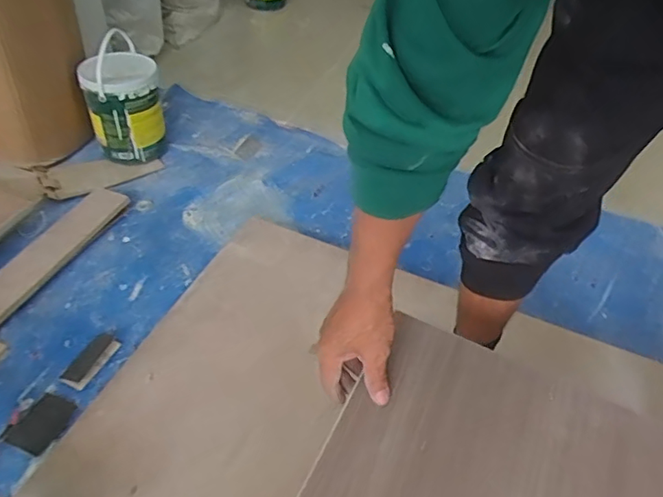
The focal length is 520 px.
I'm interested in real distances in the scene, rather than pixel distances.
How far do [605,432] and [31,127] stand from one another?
126.8cm

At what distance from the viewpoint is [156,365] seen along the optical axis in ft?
2.84

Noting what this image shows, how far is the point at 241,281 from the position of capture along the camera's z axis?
1017mm

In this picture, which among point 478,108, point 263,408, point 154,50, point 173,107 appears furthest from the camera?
point 154,50

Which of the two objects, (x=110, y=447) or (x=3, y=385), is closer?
(x=110, y=447)

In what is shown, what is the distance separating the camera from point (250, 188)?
1.25 m

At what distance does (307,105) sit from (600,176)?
3.525 feet

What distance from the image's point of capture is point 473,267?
0.73m

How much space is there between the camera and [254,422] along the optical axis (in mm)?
832

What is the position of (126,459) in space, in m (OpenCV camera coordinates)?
(-0.297, 0.306, 0.757)

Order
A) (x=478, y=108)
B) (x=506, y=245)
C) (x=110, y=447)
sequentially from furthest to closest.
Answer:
1. (x=110, y=447)
2. (x=506, y=245)
3. (x=478, y=108)

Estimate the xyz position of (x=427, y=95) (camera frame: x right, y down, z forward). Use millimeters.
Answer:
(65, -104, 356)

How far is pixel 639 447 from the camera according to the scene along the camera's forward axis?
533mm

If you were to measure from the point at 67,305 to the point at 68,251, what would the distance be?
0.13 meters

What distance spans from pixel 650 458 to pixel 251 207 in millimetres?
900

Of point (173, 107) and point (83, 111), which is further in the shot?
point (173, 107)

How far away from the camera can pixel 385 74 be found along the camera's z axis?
0.34 m

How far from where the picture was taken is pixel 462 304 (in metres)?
0.77

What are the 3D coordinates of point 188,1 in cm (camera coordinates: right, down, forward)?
(-44.9, -77.4, 164.7)

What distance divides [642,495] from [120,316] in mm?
837

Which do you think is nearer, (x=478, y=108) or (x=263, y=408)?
(x=478, y=108)

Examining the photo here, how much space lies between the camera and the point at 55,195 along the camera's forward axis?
1.13m

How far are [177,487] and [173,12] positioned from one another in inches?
55.71
